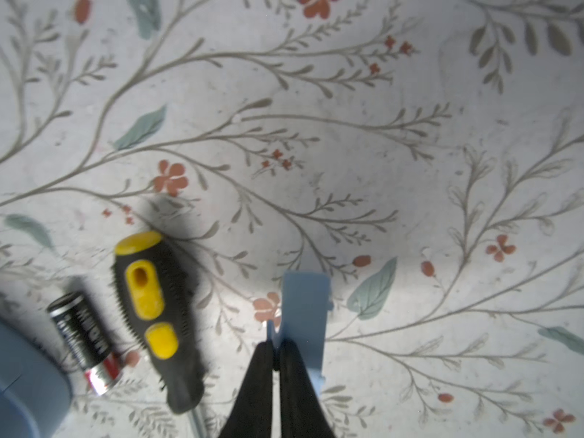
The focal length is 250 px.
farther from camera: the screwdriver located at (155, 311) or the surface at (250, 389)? The screwdriver located at (155, 311)
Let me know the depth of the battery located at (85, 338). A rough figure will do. 11 centimeters
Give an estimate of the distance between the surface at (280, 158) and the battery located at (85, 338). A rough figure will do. 12 centimeters
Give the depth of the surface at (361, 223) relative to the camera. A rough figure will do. 12 centimeters
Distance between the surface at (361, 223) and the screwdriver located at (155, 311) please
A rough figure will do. 9 centimeters
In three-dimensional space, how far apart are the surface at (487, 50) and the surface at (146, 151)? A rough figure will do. 15 centimeters
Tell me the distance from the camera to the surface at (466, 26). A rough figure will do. 10 centimeters
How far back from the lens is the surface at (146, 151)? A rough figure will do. 11 centimeters
